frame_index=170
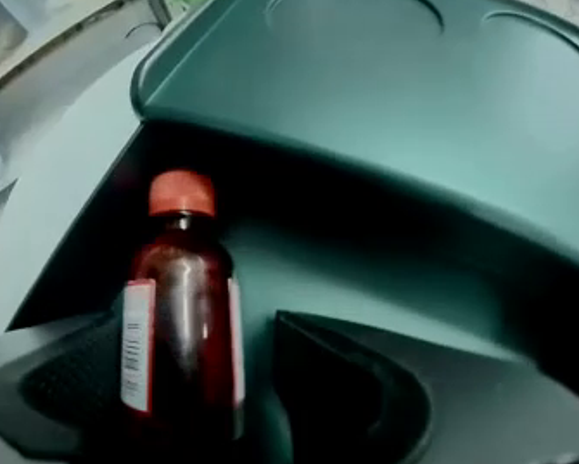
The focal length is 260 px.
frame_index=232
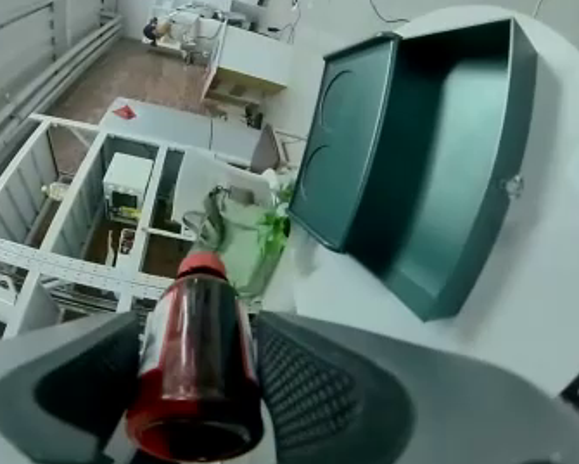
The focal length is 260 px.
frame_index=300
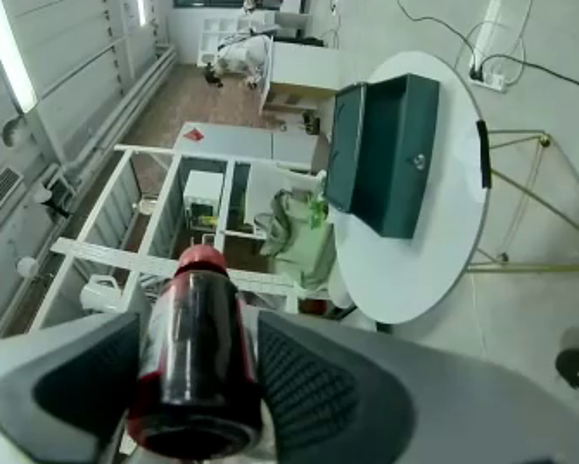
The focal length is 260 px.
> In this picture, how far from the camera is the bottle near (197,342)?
Approximately 8.5 cm.
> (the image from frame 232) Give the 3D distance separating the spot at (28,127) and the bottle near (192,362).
Estimated: 304.2 cm.
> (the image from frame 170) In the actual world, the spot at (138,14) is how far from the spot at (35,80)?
Estimated: 77.1 cm.
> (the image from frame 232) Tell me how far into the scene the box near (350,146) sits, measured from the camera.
Approximately 30.8 cm.
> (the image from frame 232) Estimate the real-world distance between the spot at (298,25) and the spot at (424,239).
Somewhere around 270.4 cm.
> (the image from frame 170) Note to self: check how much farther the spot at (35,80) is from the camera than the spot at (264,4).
Depth difference is 76.9 cm.
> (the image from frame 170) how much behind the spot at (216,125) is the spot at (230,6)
The spot at (230,6) is farther by 2.5 cm.
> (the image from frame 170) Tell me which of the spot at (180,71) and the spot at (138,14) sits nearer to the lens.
The spot at (180,71) is closer to the camera.
